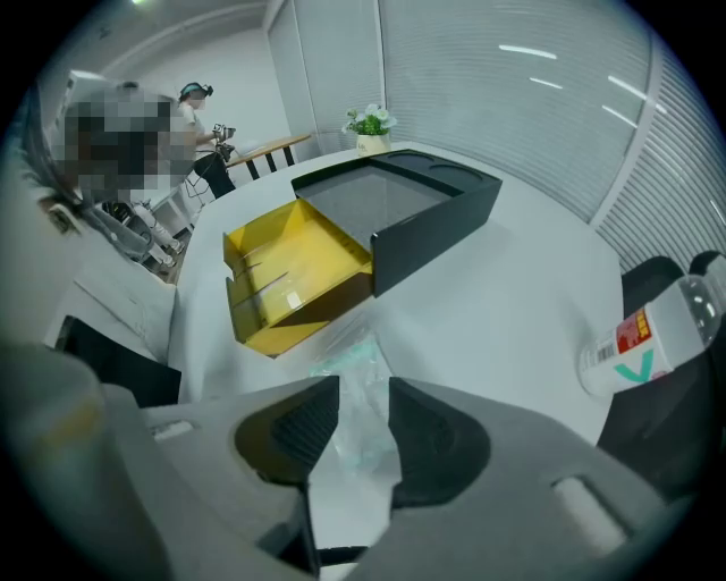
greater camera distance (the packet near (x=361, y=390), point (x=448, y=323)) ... Point (x=448, y=323).
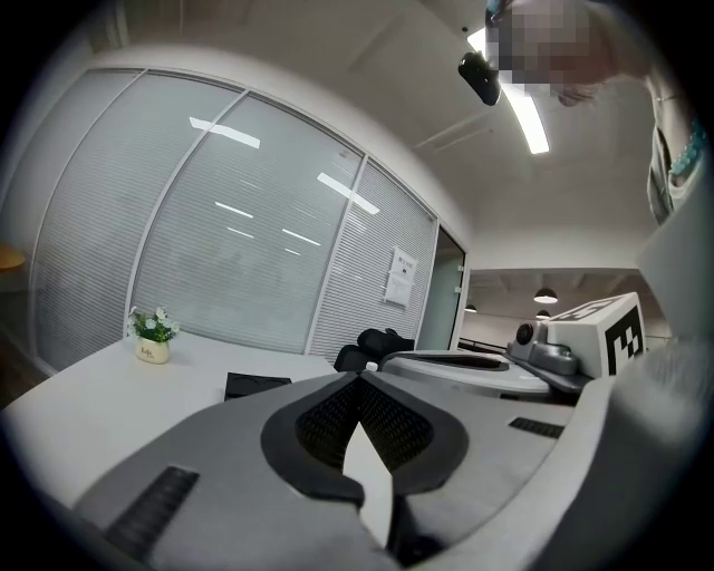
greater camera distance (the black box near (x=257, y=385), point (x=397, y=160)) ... Point (x=397, y=160).
